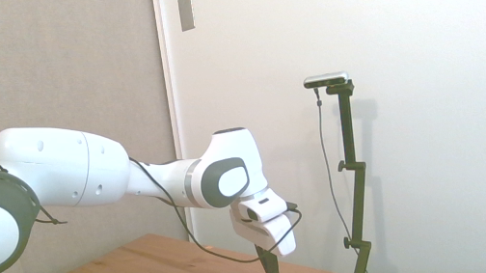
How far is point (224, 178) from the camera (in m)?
0.665
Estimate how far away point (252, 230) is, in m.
0.800
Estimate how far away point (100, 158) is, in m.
0.515
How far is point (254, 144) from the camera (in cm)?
73.0
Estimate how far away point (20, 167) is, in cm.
46.2
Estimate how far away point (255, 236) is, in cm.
80.0
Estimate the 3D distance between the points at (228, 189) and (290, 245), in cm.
16.6
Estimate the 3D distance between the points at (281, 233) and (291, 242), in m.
0.029
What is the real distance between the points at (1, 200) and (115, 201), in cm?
17.9
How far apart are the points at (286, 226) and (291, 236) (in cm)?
2.3
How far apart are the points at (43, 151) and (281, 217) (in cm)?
43.2
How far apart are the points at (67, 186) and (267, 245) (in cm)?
41.5
